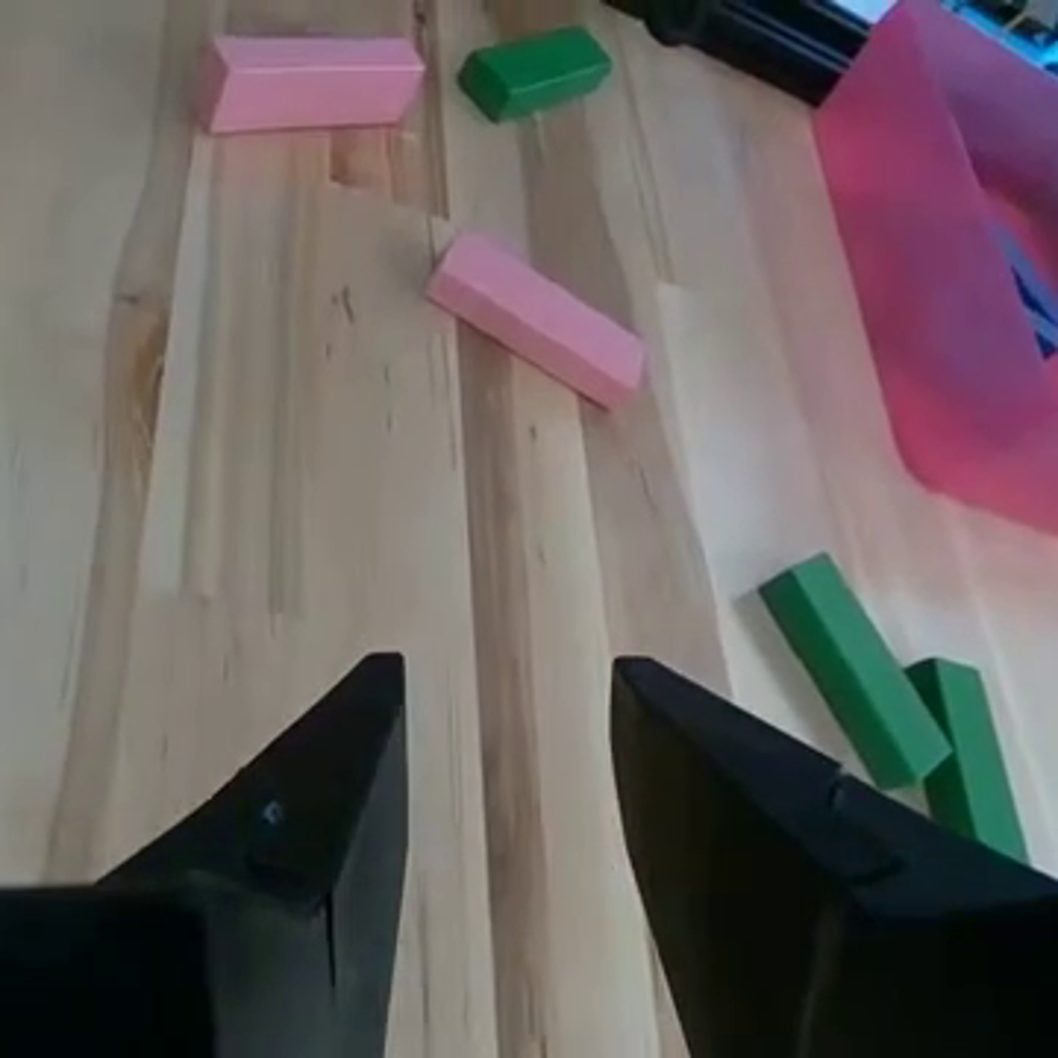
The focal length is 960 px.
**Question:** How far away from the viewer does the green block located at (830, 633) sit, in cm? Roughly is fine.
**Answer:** Roughly 30cm from the viewpoint.

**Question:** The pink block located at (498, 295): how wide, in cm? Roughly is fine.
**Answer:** About 3cm.

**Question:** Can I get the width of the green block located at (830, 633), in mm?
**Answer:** Just about 24mm.

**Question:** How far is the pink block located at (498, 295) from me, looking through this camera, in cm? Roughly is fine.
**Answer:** Looks like 30cm.

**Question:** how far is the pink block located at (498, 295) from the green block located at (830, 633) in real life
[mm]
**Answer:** It comes to 148mm.

